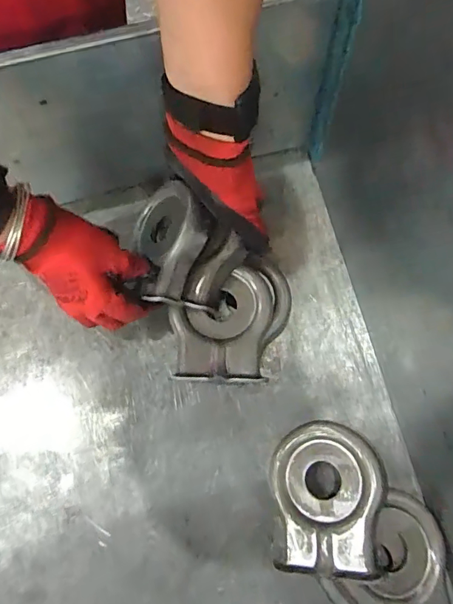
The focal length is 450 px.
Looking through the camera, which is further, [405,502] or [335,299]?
[335,299]

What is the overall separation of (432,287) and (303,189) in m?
0.238

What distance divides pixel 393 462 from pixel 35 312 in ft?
1.277

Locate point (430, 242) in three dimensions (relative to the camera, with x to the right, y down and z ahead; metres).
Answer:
(0.132, -0.038, 0.288)

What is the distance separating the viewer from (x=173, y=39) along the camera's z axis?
0.271 metres

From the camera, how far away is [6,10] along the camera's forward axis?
0.393 m

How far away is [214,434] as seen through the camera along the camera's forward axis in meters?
0.438

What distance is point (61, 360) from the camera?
0.459 metres

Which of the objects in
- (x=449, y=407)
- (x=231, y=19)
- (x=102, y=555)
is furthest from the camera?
(x=102, y=555)

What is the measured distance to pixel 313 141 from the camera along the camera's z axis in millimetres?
482

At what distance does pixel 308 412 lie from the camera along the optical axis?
17.33 inches

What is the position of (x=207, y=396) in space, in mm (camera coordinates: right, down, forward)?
(-19, 95, 448)

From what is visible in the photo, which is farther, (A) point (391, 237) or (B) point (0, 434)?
(B) point (0, 434)

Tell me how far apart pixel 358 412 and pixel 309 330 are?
0.093 metres

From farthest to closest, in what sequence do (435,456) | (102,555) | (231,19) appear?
(102,555), (435,456), (231,19)

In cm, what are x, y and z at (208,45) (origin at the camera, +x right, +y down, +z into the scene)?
(-1.0, -14.9, 25.9)

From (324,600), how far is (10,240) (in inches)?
15.57

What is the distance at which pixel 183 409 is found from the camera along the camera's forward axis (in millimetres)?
446

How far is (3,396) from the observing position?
45.1 centimetres

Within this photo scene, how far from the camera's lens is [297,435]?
0.407 meters

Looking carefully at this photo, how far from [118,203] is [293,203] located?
19.6 cm

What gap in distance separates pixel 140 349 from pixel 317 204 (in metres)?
0.249

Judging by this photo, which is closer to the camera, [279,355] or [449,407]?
[449,407]
